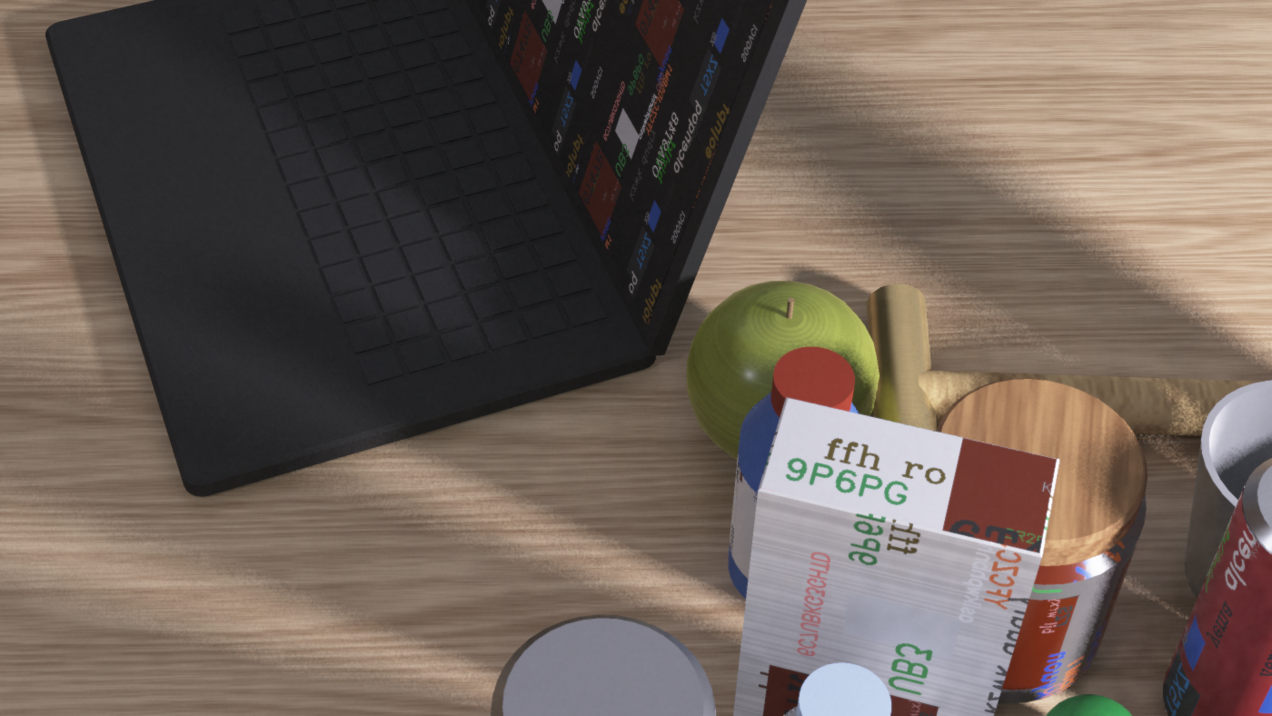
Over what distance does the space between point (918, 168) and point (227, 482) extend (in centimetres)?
37.0

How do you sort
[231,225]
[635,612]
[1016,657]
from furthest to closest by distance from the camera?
[231,225] → [635,612] → [1016,657]

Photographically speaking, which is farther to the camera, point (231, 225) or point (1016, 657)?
point (231, 225)

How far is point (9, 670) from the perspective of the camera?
785 millimetres

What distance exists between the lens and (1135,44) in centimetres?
104.2

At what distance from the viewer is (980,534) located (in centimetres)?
62.3

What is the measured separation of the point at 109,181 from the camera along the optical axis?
3.100ft

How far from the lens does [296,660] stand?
2.593 feet

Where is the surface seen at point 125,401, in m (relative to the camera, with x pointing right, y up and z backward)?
(-0.223, -0.019, -0.874)

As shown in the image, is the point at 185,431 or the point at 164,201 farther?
the point at 164,201

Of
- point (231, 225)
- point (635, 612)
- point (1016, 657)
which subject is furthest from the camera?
point (231, 225)

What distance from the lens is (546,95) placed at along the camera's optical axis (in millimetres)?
955

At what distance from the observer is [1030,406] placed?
74.2 centimetres

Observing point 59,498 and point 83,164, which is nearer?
point 59,498

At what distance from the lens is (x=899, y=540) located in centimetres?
63.2

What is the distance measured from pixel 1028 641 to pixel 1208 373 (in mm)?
213

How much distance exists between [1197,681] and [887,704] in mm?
162

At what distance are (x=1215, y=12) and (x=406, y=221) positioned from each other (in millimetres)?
450

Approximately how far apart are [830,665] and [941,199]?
1.199ft

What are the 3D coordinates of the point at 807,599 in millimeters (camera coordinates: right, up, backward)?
(57, -81, -670)

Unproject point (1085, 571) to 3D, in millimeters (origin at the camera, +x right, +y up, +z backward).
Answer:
(161, -76, -716)

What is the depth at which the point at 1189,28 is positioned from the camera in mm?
1051

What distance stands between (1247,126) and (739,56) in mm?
340
